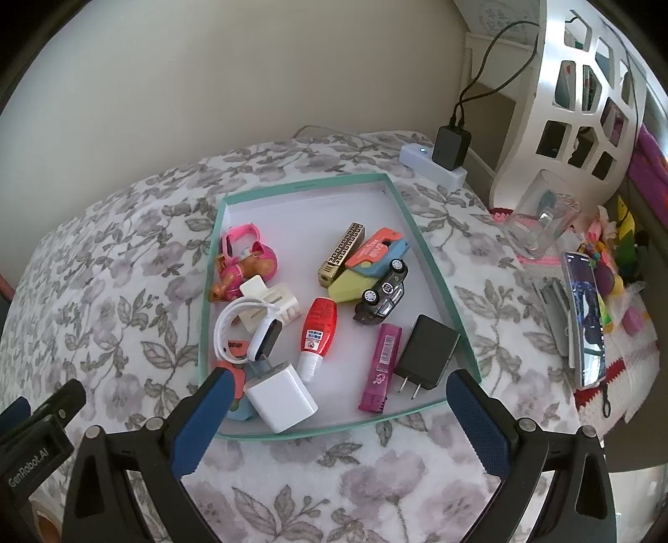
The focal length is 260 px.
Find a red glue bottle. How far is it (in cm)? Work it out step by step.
Position in the image: (318, 329)
Edges: (301, 336), (331, 344)
Size in the image = sqrt((331 - 301)^2 + (344 - 336)^2) = 31 px
Physical size ≈ 2.6 cm
Distance = focal length * physical size / size in the image = 260 * 2.6 / 31 = 21.8 cm
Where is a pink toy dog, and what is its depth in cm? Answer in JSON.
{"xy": [240, 272], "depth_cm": 23.3}
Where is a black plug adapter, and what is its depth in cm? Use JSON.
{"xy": [425, 353], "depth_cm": 19.2}
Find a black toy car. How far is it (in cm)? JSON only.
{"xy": [383, 292], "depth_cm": 21.9}
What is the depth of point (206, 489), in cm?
15.5
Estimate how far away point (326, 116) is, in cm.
45.2
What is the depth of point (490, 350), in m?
0.219
